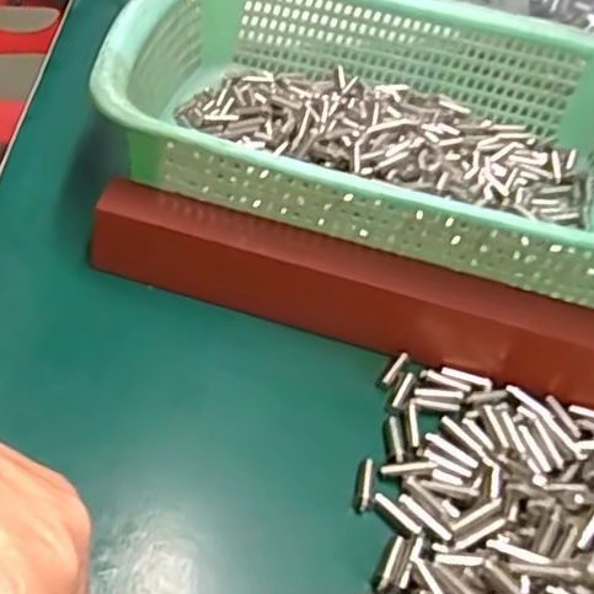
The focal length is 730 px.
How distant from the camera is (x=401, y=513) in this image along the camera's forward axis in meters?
0.285

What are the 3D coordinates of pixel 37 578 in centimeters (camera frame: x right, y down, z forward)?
(-6.4, 6.9, 17.5)

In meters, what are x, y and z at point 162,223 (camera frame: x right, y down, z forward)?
(-0.060, -0.033, 0.317)

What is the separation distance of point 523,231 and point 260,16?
247 mm

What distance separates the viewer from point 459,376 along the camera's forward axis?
34.4cm

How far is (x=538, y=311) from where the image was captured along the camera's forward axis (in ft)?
1.092

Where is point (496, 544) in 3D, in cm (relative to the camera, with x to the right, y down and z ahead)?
(6.5, 8.5, 27.6)

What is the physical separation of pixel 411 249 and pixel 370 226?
21 mm

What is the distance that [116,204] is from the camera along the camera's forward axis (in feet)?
1.030

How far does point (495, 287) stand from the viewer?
0.342 metres

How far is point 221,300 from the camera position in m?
0.339

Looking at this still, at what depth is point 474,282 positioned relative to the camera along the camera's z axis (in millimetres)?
342

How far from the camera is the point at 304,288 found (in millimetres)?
329

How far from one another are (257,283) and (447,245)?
0.271 feet

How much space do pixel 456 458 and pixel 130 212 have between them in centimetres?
16.7

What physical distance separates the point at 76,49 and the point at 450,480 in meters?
0.361

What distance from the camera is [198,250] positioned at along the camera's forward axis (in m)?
0.321
